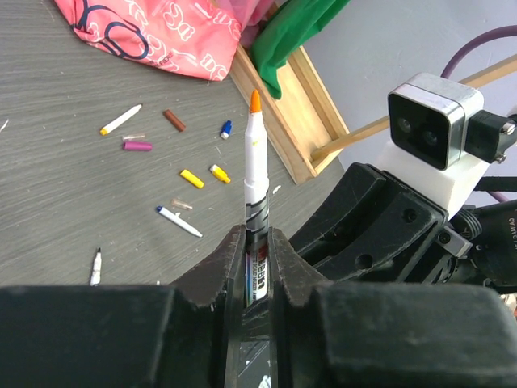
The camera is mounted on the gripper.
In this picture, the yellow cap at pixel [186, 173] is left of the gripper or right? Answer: Easy: left.
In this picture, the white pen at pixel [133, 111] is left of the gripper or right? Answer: Easy: left.
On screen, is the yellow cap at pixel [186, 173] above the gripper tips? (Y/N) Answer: Y.
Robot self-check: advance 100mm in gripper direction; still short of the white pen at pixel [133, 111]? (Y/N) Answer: Y
